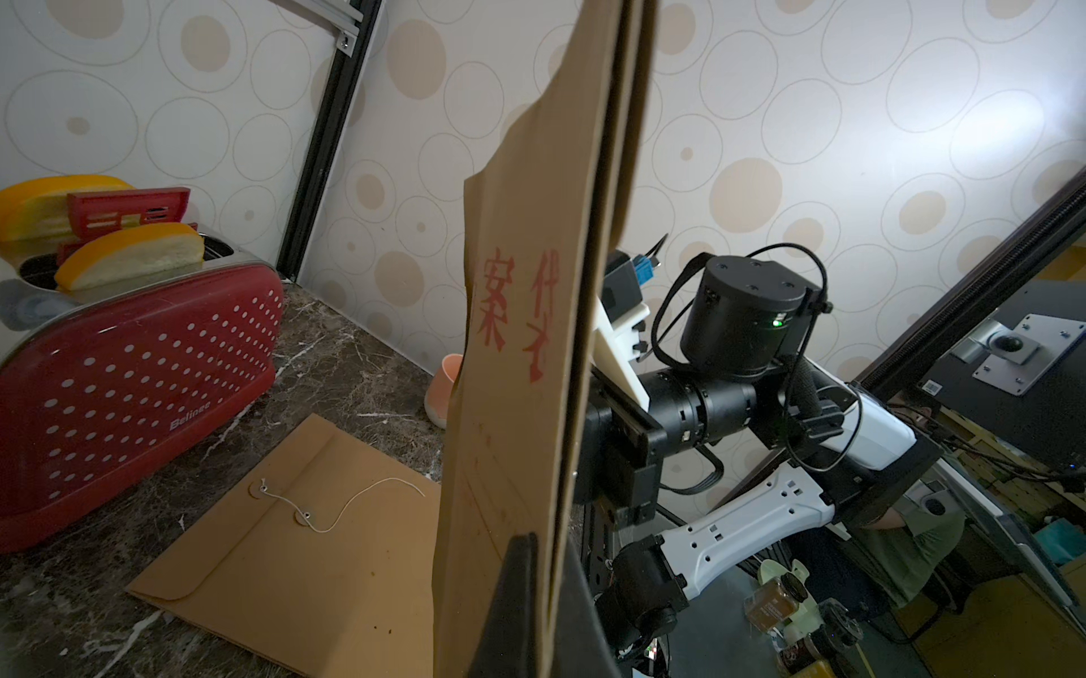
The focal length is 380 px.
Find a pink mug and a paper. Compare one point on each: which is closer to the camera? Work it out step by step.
Pink mug: at (439, 391), depth ≈ 61.7 cm
Paper: at (326, 601), depth ≈ 37.8 cm
Comparison: 37.8 < 61.7
Closer to the camera: paper
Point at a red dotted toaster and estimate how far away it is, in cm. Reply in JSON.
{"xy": [133, 363], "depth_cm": 29.9}
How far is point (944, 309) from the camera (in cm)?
58.8
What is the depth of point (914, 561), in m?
1.302
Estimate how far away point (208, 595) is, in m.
0.334
